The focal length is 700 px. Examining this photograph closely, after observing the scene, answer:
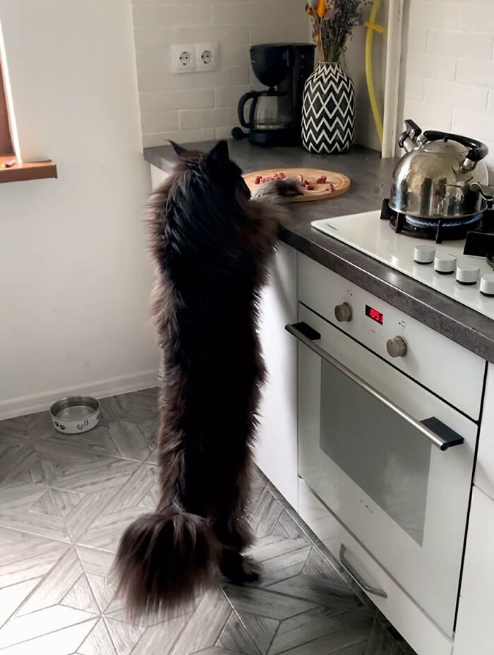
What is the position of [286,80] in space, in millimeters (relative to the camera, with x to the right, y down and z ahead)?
(128, -805, 2275)

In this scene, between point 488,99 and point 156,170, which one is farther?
point 156,170

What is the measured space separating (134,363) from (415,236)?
148 centimetres

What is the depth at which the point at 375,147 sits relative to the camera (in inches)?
90.3

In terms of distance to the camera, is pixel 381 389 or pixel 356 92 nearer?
pixel 381 389

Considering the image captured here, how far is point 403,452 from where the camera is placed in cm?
134

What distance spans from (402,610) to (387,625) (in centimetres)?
22

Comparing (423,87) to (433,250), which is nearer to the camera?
(433,250)

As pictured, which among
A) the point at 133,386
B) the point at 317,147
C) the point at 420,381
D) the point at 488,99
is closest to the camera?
the point at 420,381

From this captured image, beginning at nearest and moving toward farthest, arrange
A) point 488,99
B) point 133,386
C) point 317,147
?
1. point 488,99
2. point 317,147
3. point 133,386

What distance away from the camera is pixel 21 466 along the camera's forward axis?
226 centimetres

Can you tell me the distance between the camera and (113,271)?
2.48m

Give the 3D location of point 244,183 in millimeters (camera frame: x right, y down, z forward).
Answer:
(-5, -321, 1553)

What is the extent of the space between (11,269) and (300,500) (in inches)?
48.7

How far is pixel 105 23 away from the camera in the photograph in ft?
7.11

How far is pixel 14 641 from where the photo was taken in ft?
5.34

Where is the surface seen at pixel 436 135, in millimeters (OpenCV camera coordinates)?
(421, -426, 1550)

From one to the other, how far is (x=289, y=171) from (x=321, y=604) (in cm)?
115

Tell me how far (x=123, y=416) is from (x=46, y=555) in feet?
2.31

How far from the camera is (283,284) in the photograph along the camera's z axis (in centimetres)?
166

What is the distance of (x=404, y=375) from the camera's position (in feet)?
4.18

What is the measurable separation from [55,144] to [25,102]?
0.15 m

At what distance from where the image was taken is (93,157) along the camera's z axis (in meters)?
2.31
